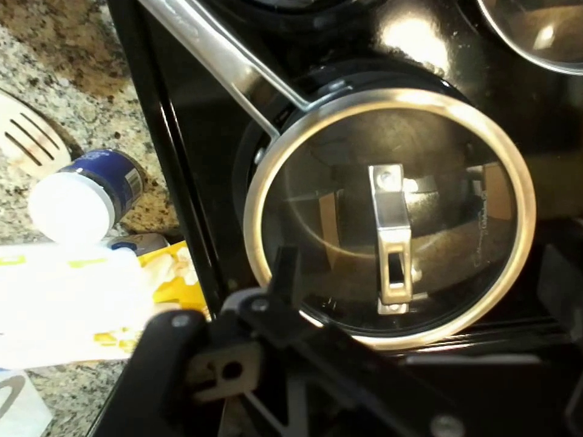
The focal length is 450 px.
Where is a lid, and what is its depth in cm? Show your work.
Position in the image: (68, 205)
Endpoints: (28, 208), (113, 208)
Apparent span = 113 - 28 = 85 px
Real span ≈ 6.9 cm
Distance from the camera = focal length × real span / apparent span = 450 × 6.9 / 85 = 36.5 cm
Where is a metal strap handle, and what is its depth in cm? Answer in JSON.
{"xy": [238, 70], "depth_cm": 24.9}
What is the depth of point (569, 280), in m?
0.142
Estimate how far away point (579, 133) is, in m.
0.391
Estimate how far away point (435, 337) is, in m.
0.309
